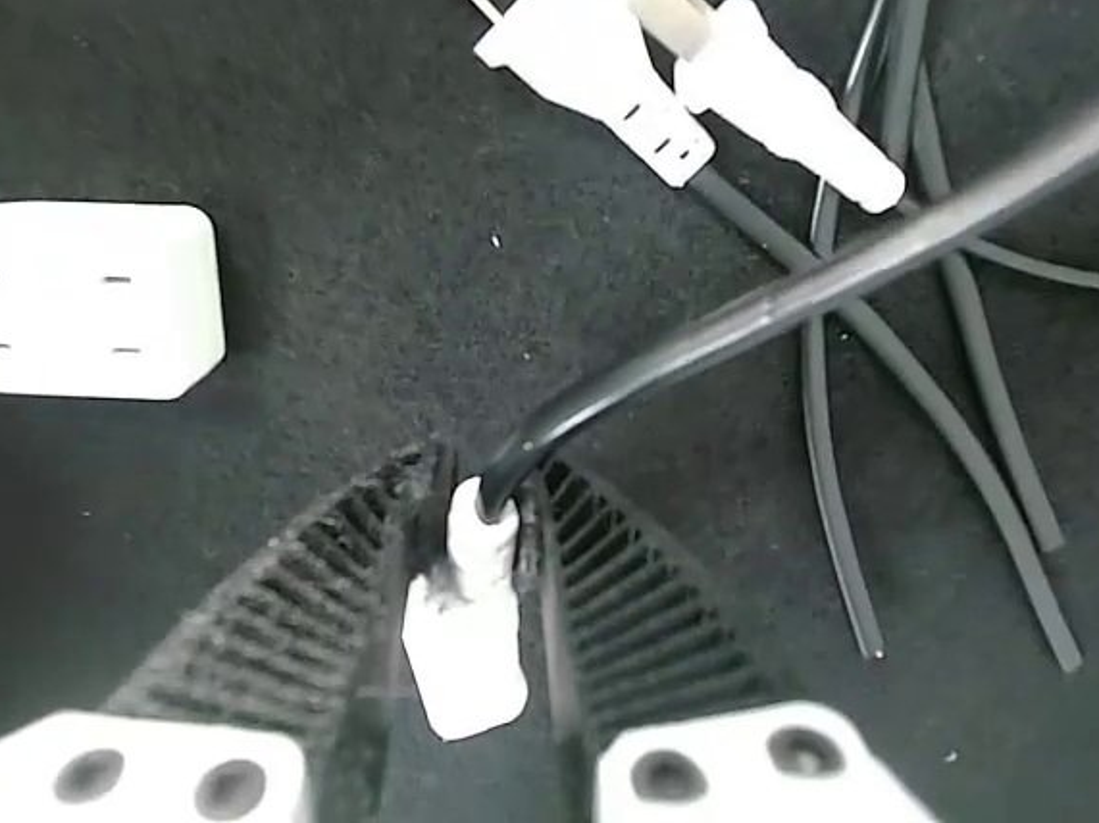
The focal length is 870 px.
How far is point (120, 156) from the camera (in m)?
0.149
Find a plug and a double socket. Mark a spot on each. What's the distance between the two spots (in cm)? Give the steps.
Plug: pixel (462, 641), depth ≈ 13.0 cm
Double socket: pixel (64, 300), depth ≈ 13.8 cm
Gap in the image plane ≈ 8.1 cm
Depth gap = 13.8 - 13.0 = 0.8 cm
Straight-line distance = sqrt(gap in the image plane^2 + depth gap^2) = sqrt(8.1^2 + 0.8^2) = 8.1 cm
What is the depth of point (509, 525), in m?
0.118
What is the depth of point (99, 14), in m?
0.141
